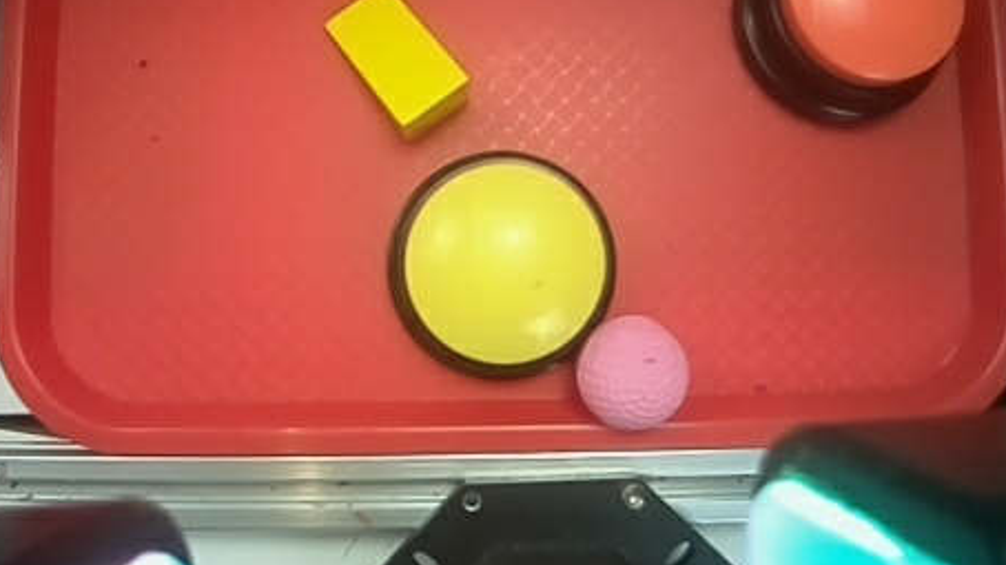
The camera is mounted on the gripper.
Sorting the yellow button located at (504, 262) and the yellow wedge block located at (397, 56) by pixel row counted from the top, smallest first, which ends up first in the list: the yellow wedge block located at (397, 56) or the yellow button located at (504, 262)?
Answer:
The yellow wedge block.
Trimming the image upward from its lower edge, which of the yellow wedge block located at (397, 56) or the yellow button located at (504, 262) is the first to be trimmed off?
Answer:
The yellow button.
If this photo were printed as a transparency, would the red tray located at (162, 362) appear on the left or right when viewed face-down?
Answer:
Right.
